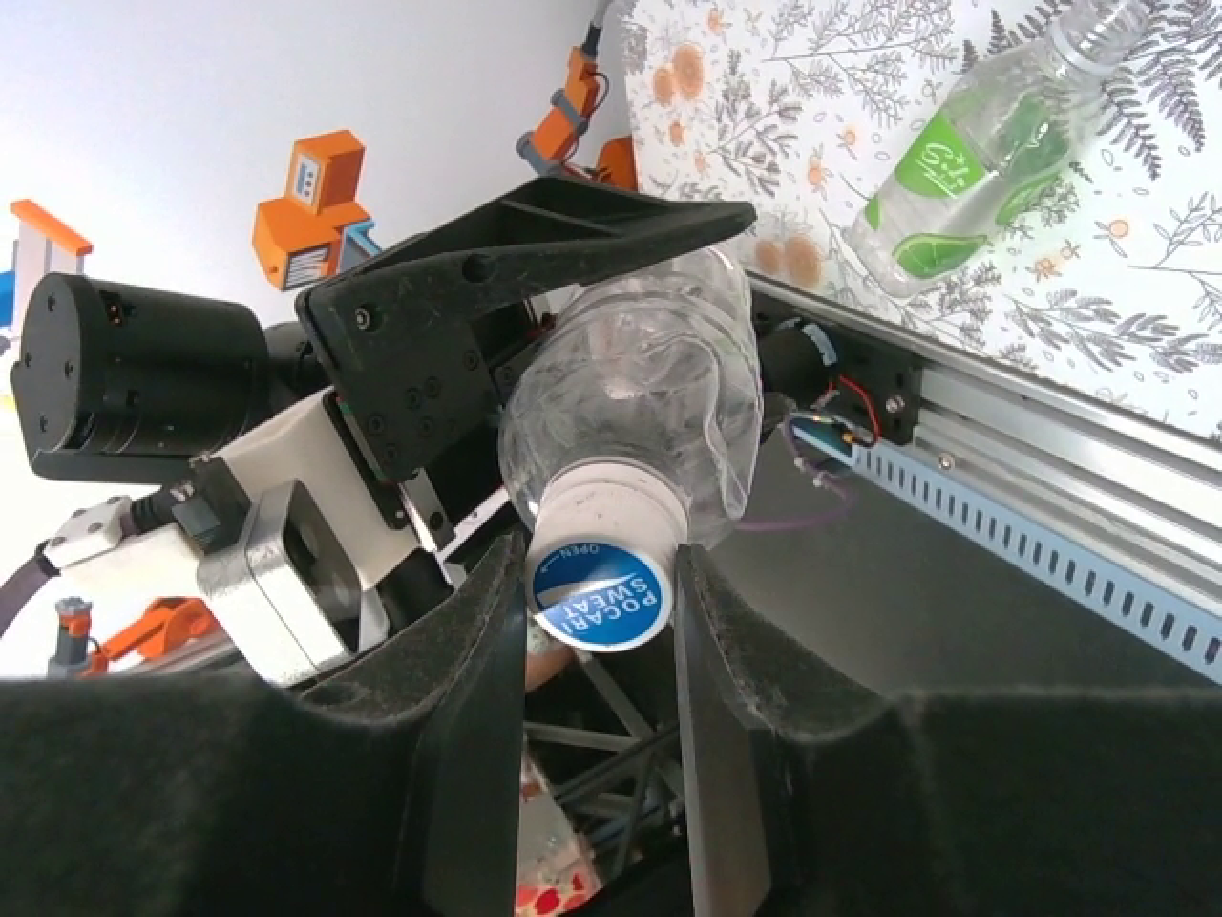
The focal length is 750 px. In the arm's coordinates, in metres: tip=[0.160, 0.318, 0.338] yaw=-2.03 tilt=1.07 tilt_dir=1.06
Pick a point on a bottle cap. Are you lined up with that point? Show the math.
Bottle cap: at (608, 512)
Where the gripper would land if lowered straight down: (682, 517)
Error right in the image ~ 0.003 m
Error up in the image ~ 0.016 m
Image right, in the arm's axes = (cos(yaw), sin(yaw)) = (cos(-2.03), sin(-2.03)) = (-0.443, -0.896)
Image up, in the arm's axes = (-sin(yaw), cos(yaw)) = (0.896, -0.443)
Move = error right * image right + error up * image up = 0.003 * (-0.443, -0.896) + 0.016 * (0.896, -0.443) = (0.013, -0.010) m
Goal = tip + move = (0.160, 0.318) + (0.013, -0.010) = (0.173, 0.308) m
Distance to move = sqrt(0.013**2 + (-0.010)**2) = 0.016 m
Lined up (within 0.02 m)? 0.016 < 0.02, so yes
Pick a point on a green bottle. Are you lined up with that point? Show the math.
Green bottle: at (974, 161)
Where the gripper would land if lowered straight down: (682, 517)
Error right in the image ~ -0.133 m, after correcting for the viewing angle (in raw pixels, the point is right of the landing spot)
Error up in the image ~ -0.036 m, after correcting for the viewing angle (in raw pixels, the point is above the landing spot)
Image right, in the arm's axes = (cos(yaw), sin(yaw)) = (cos(-2.03), sin(-2.03)) = (-0.443, -0.896)
Image up, in the arm's axes = (-sin(yaw), cos(yaw)) = (0.896, -0.443)
Move = error right * image right + error up * image up = -0.133 * (-0.443, -0.896) + (-0.036) * (0.896, -0.443) = (0.027, 0.135) m
Goal = tip + move = (0.160, 0.318) + (0.027, 0.135) = (0.187, 0.453) m
Distance to move = sqrt(0.027**2 + 0.135**2) = 0.138 m
Lined up (within 0.02 m)? 0.138 >= 0.02, so no
